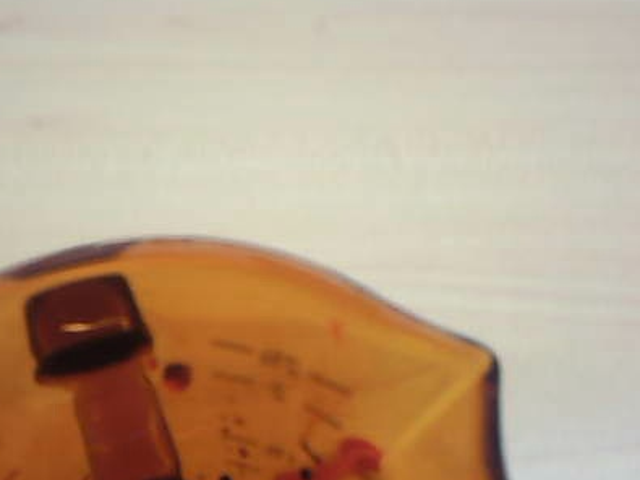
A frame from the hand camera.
1. Compare the depth of point (516, 307) and point (460, 39); which is closer to the camera?
point (516, 307)
2. Find the depth of point (582, 419). (in centimetres)
15.5 cm
3. How much more distant from the viewpoint is point (517, 46) than point (91, 169)? (in centimetres)
7.9 cm
4. Next, the distance between point (517, 46) and point (516, 307). (in centimetres)
15.1 cm
5. In this picture, how far from the camera is point (76, 235)? (in centimetres)
19.3 cm
6. Tell me the distance from the viewpoint to point (423, 122). (in centimetres)
24.9 cm
